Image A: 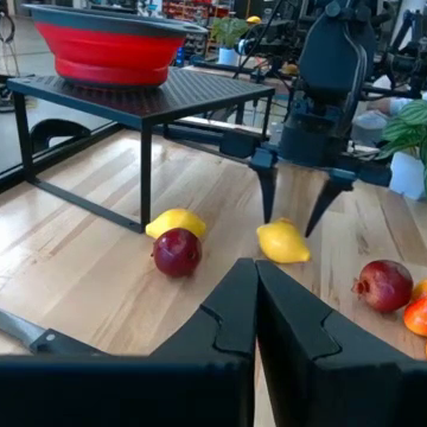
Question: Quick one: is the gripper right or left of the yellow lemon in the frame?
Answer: left

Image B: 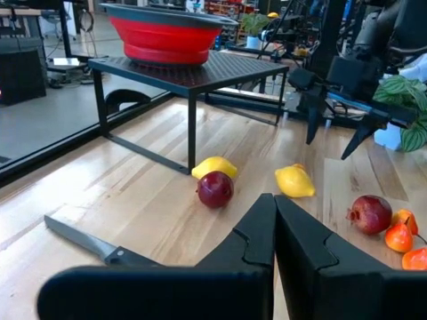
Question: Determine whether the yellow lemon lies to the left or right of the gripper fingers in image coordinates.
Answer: right

